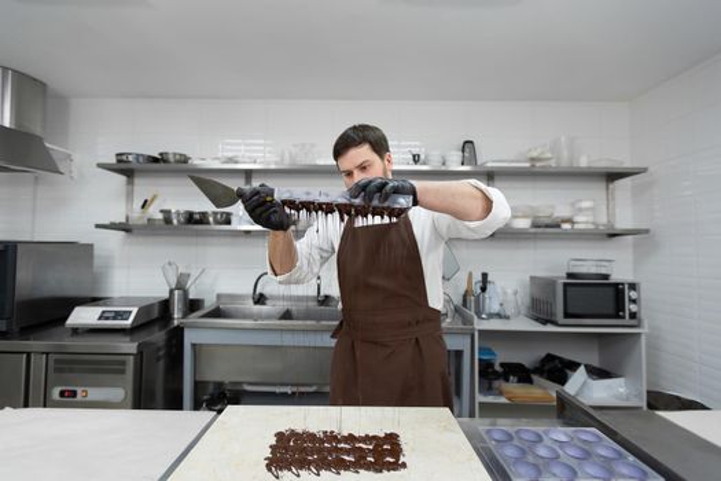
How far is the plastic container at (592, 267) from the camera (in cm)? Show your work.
Edge pixels: (566, 268), (612, 269)
Real size ≈ 35.9 cm
Apparent size = sqrt((612 - 566)^2 + (269 - 268)^2) = 46 px
Focal length ≈ 350 px
Distance = focal length * real size / apparent size = 350 * 35.9 / 46 = 273.2 cm
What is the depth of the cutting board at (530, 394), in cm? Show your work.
Edge pixels: (500, 392), (555, 395)
Real size ≈ 37.3 cm
Apparent size = sqrt((555 - 500)^2 + (395 - 392)^2) = 55 px
Distance = focal length * real size / apparent size = 350 * 37.3 / 55 = 237.4 cm
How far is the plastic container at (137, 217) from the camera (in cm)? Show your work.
Edge pixels: (126, 216), (148, 218)
Real size ≈ 17.2 cm
Apparent size = sqrt((148 - 126)^2 + (218 - 216)^2) = 22 px
Distance = focal length * real size / apparent size = 350 * 17.2 / 22 = 273.6 cm
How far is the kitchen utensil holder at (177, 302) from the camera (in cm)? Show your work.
Edge pixels: (178, 288), (178, 319)
Real size ≈ 24.6 cm
Apparent size = 319 - 288 = 31 px
Distance = focal length * real size / apparent size = 350 * 24.6 / 31 = 277.7 cm
